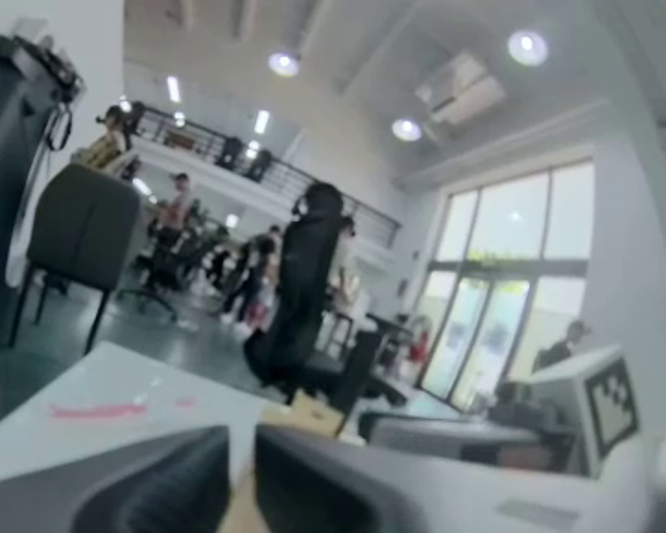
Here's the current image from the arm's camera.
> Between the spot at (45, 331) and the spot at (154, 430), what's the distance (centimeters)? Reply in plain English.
In the real scene, the spot at (45, 331) and the spot at (154, 430) are separated by 139.4 cm, point to point.
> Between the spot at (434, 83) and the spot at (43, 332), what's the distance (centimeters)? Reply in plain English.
In the real scene, the spot at (434, 83) and the spot at (43, 332) are separated by 629.8 cm, point to point.
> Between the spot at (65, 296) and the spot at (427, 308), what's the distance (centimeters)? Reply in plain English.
In the real scene, the spot at (65, 296) and the spot at (427, 308) are separated by 578.3 cm, point to point.
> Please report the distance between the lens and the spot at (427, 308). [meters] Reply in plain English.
The depth of the spot at (427, 308) is 5.699 m.
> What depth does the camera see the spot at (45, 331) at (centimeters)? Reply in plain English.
Along the camera's viewing axis, the spot at (45, 331) is 85.0 cm out.
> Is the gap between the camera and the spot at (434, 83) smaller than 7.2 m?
yes
